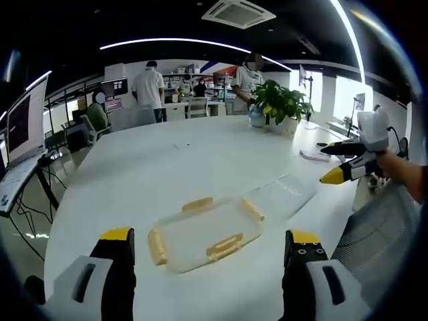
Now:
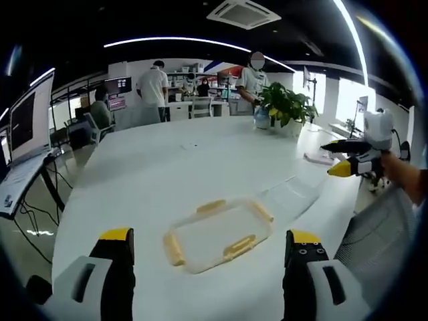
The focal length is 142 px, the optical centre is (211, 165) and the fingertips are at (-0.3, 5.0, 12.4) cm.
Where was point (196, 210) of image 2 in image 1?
[182, 208]
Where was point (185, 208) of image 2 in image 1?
[172, 206]
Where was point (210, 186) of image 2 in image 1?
[199, 184]
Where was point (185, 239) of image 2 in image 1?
[169, 237]
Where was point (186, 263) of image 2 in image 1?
[169, 262]
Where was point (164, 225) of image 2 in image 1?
[150, 223]
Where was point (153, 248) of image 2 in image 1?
[138, 246]
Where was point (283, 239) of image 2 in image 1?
[283, 239]
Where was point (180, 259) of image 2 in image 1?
[162, 258]
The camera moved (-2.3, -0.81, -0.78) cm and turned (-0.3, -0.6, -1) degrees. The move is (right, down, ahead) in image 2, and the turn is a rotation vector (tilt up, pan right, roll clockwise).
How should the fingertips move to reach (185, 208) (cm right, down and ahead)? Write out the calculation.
Match in image 1: (172, 206)
Lens distortion: too large to triangulate
Depth by eye ≈ 28.9 cm
Right of the camera ≈ -5.5 cm
Down from the camera ≈ 9.1 cm
From the fingertips = (right, down, depth) - fingertips = (-5.5, 9.1, 28.9) - (-0.3, 5.0, 12.4) = (-5.2, 4.1, 16.5) cm
Between the fingers? no
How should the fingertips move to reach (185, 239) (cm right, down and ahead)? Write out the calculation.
Match in image 1: (169, 237)
Lens distortion: too large to triangulate
Depth by eye ≈ 22.0 cm
Right of the camera ≈ -4.5 cm
Down from the camera ≈ 12.9 cm
From the fingertips = (right, down, depth) - fingertips = (-4.5, 12.9, 22.0) - (-0.3, 5.0, 12.4) = (-4.2, 7.9, 9.6) cm
Between the fingers? no
